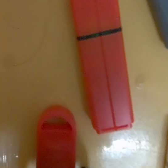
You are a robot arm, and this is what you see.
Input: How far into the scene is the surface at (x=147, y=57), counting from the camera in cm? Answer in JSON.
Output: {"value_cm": 9.5}
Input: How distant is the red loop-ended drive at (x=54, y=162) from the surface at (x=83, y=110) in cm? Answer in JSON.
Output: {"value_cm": 2.5}
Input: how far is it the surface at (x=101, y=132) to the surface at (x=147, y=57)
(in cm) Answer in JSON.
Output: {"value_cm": 3.7}
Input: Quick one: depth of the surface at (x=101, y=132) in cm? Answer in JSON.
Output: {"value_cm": 9.7}
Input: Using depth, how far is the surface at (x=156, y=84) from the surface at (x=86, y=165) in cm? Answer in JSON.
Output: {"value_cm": 4.8}
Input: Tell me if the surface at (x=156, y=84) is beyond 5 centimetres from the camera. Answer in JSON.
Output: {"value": true}
